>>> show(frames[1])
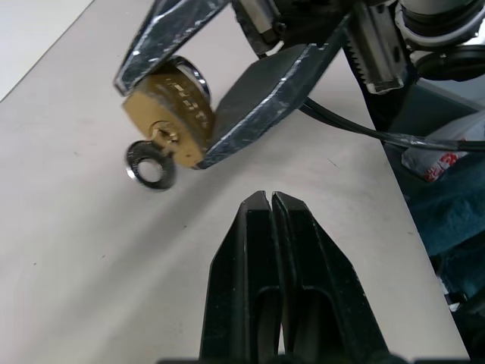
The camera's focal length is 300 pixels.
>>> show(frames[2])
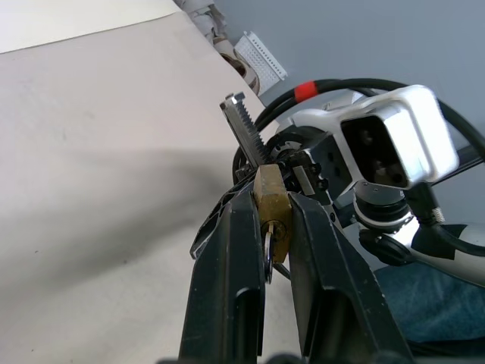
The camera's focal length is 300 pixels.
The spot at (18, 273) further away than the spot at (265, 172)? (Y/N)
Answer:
Y
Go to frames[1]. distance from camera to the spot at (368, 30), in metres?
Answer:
I'd say 0.122 m.
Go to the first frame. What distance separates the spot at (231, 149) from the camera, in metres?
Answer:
It's roughly 0.095 m from the lens.
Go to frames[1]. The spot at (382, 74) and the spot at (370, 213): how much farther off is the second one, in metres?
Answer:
About 0.120 m.
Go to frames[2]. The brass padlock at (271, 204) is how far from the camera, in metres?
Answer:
Looks like 0.091 m.
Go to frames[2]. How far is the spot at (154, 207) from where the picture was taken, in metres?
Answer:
Its depth is about 0.265 m.
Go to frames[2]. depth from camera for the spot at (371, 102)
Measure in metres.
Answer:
Depth: 0.148 m.
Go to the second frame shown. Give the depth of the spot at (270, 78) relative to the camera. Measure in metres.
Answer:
Estimated at 1.142 m.
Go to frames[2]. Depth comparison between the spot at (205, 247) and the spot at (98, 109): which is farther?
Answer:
Looks like the spot at (98, 109).
